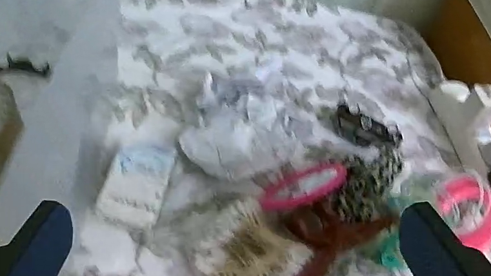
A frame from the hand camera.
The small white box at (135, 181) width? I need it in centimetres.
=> 4.8 centimetres
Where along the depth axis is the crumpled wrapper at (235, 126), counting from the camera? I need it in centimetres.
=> 31.1 centimetres
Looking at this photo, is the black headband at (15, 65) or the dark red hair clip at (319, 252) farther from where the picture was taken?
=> the black headband
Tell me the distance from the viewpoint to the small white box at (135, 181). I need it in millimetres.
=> 291 millimetres
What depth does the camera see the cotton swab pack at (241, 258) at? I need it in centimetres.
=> 26.0 centimetres
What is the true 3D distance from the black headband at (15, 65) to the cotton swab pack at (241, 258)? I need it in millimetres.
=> 250 millimetres
